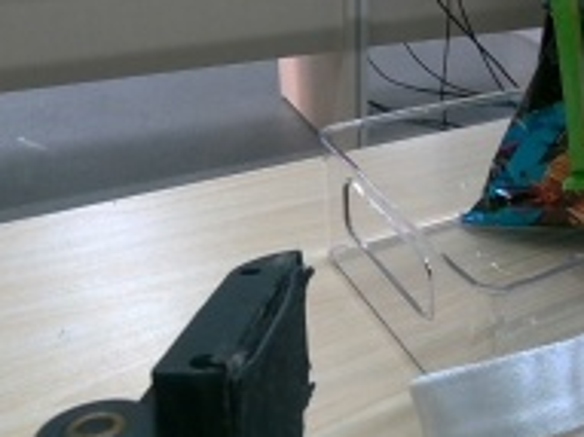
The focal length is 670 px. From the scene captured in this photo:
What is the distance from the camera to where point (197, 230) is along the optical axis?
0.418 m

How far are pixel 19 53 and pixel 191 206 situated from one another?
1.167 m

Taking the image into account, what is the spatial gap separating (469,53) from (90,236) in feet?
5.217

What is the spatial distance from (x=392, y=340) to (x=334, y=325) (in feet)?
0.103

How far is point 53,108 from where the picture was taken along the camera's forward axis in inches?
89.01

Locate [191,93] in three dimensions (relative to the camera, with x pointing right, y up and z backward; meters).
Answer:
(-0.320, 0.414, -2.343)

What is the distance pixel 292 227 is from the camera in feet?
1.363

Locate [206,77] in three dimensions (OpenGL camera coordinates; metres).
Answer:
(-0.283, 0.486, -2.442)

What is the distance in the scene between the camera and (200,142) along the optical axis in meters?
2.036

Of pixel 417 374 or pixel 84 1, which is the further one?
pixel 84 1

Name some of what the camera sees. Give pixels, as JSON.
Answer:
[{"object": "clear plastic bin", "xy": [423, 264]}]

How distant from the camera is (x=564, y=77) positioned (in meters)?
0.298

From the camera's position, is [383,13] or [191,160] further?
[191,160]

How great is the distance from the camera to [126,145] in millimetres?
2032

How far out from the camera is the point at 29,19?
4.717ft

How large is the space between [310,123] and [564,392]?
6.453 ft

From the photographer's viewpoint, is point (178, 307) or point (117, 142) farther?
point (117, 142)

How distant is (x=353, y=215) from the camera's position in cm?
42.0
